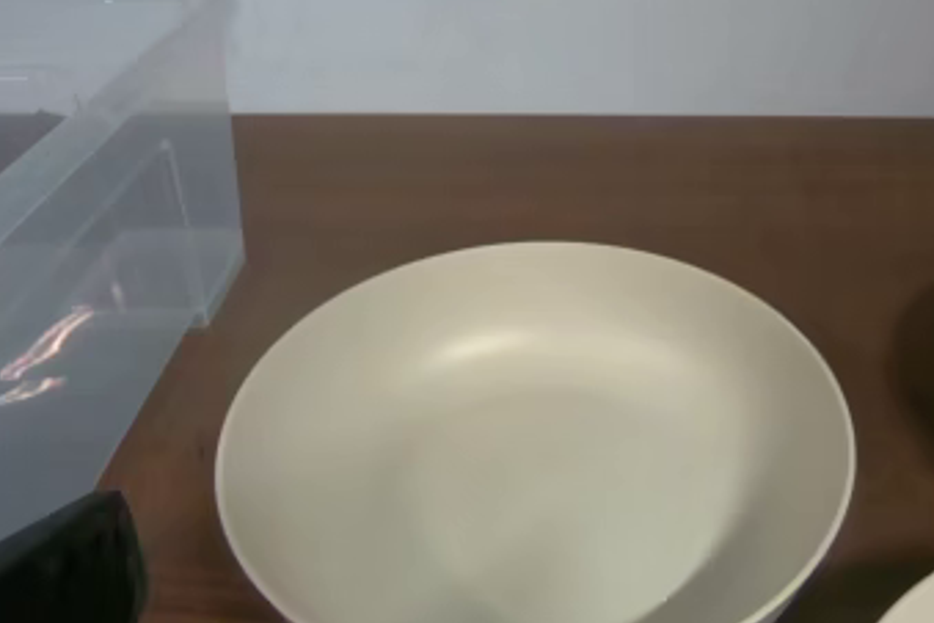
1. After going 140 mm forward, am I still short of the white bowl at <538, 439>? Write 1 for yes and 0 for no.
1
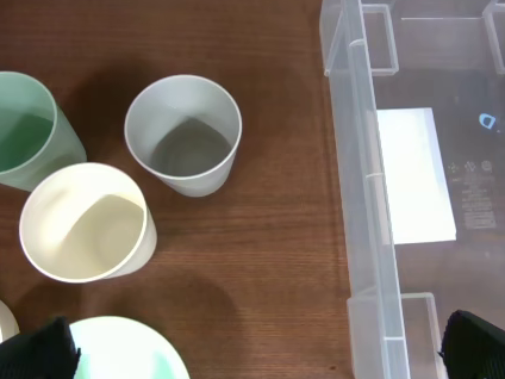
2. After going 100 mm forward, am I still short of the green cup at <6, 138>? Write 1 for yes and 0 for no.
1
